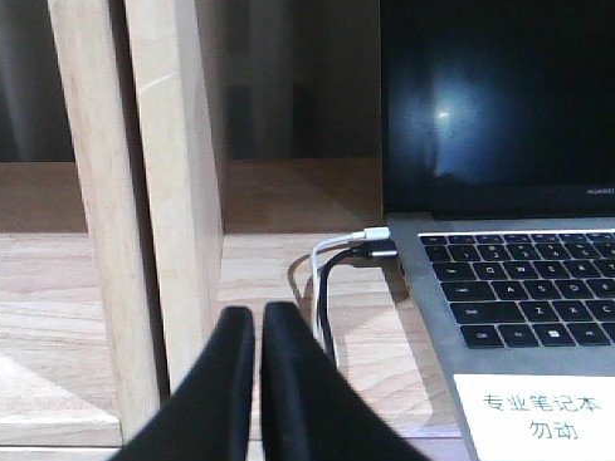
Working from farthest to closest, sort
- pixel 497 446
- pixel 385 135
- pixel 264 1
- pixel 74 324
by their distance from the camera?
pixel 264 1 > pixel 385 135 > pixel 74 324 > pixel 497 446

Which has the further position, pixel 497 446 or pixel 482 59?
pixel 482 59

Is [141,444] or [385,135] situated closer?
[141,444]

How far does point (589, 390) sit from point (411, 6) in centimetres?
26.1

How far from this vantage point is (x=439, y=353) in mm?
333

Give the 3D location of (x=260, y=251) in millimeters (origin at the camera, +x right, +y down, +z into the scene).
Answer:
(-33, 15, 433)

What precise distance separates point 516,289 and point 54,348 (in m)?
0.27

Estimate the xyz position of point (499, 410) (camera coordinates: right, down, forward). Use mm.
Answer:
(88, 83, 303)

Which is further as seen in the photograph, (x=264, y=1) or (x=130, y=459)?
(x=264, y=1)

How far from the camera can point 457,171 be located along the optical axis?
1.480ft

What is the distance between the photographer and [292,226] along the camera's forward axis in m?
0.46

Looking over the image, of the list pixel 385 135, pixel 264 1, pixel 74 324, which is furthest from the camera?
pixel 264 1

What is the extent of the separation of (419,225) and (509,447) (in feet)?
0.60

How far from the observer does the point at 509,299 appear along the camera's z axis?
14.67 inches

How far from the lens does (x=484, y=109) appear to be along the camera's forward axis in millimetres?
445

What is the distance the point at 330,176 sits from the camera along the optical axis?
1.759 ft

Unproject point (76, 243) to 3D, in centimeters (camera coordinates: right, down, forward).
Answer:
(-16.5, 0.9, 43.4)

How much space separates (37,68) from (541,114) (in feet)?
1.53

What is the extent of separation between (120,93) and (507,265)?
0.897ft

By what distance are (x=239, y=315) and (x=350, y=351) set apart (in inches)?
9.66

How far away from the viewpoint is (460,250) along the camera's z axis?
0.41 meters

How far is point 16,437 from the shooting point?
0.30m

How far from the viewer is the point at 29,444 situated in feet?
1.01
